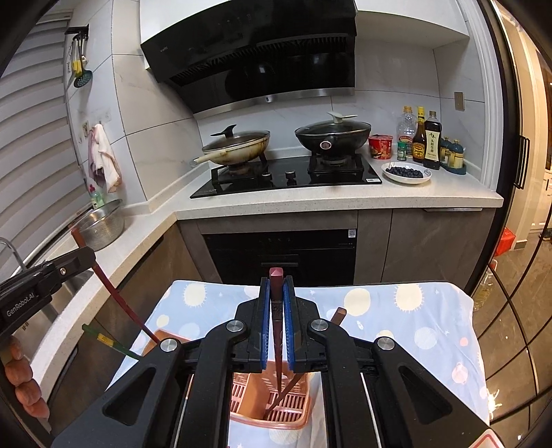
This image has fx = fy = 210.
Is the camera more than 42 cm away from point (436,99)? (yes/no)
yes
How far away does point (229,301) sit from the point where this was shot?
41.1 cm
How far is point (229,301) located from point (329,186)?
50.9 cm
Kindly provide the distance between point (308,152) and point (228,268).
73.3 cm
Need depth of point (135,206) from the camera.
80.4 cm
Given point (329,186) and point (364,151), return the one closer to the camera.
point (329,186)
